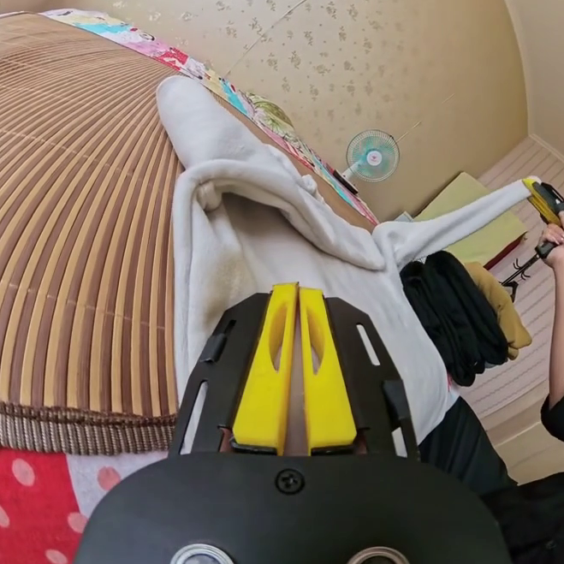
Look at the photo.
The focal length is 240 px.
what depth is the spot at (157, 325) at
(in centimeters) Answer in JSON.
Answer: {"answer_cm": 16.5}
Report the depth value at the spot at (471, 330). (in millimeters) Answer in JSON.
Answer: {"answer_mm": 581}
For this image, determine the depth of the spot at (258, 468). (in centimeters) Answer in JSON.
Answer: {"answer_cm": 4.7}
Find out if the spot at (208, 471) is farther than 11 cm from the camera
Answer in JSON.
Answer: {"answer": false}
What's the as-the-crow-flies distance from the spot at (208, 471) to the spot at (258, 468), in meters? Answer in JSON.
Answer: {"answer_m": 0.012}
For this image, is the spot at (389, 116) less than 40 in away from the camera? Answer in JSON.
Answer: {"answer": false}
